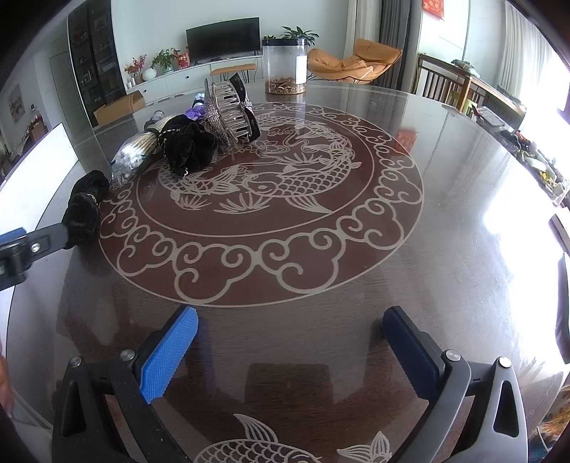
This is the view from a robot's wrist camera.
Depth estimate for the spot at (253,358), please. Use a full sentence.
The spot at (253,358) has a depth from the camera of 103 mm.
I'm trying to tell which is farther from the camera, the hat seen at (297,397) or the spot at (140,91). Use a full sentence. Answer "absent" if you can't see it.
absent
